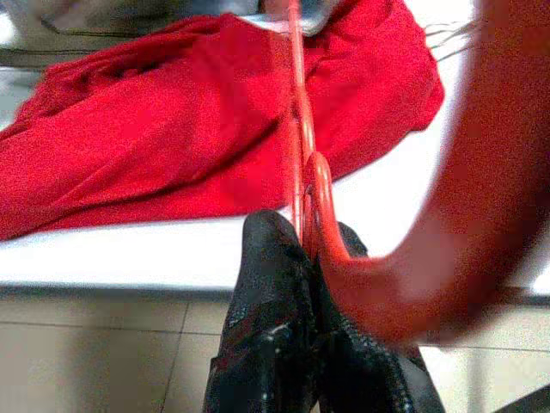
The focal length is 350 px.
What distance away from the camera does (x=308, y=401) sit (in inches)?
2.42

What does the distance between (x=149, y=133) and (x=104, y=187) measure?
0.035 metres

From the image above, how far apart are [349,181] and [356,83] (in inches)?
2.15

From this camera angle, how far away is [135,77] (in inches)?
8.34

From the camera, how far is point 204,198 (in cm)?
17.8

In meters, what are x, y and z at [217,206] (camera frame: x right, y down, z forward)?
(-0.029, 0.001, 0.176)

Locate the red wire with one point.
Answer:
(301, 129)

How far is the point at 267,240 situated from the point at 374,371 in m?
0.032

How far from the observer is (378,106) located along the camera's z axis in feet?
0.637

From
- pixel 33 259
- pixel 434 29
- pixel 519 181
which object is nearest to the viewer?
pixel 519 181

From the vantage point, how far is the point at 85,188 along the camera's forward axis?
17.2 cm

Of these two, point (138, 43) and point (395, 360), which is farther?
point (138, 43)

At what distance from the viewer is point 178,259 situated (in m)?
0.163

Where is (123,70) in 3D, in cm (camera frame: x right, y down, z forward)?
(-9.6, -8.4, 22.0)

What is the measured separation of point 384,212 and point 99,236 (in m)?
0.143

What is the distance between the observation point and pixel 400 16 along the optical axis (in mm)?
213

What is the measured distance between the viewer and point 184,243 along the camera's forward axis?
0.168m

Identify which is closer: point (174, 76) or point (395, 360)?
point (395, 360)
